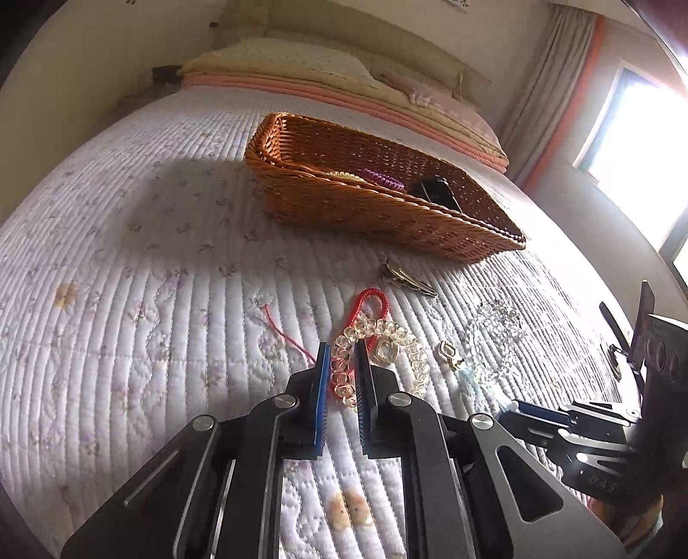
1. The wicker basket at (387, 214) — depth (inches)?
8.0 in
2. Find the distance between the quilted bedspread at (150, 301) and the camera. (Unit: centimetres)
12.8 cm
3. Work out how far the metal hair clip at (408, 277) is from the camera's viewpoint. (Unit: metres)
0.210 m
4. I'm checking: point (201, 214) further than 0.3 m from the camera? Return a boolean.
false
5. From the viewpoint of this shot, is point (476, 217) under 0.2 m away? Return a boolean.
false
